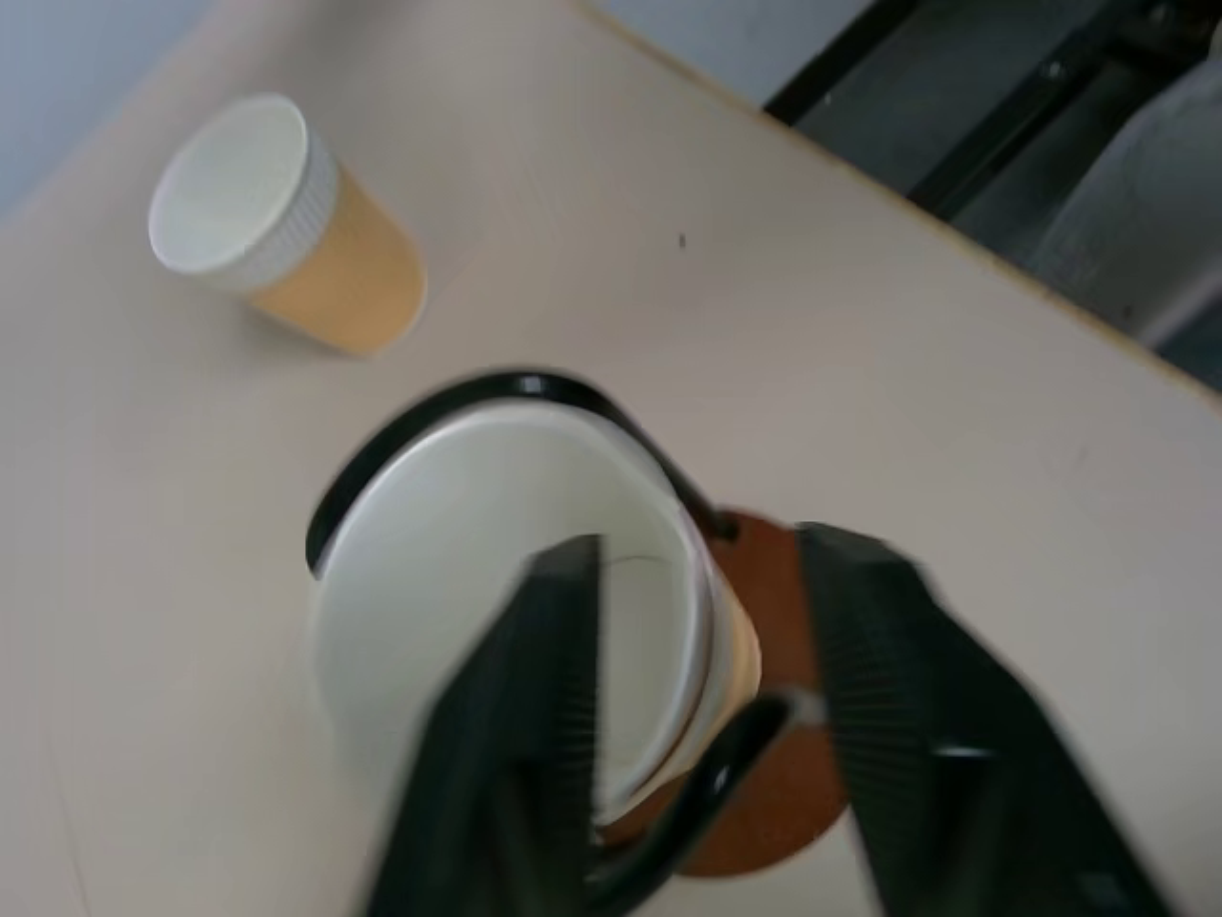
true width of the paper cup located at (256, 214): 5.6 centimeters.
